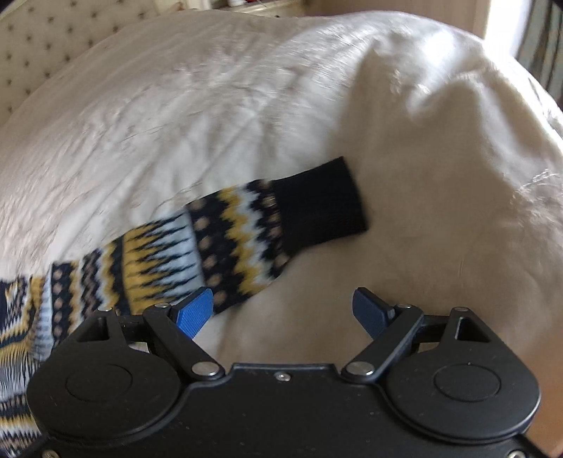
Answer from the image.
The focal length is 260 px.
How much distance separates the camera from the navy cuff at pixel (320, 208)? It's about 20.5 centimeters away.
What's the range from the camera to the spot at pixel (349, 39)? Depth: 24.7 centimeters.
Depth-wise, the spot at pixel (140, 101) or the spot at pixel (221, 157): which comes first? The spot at pixel (221, 157) is the nearer one.
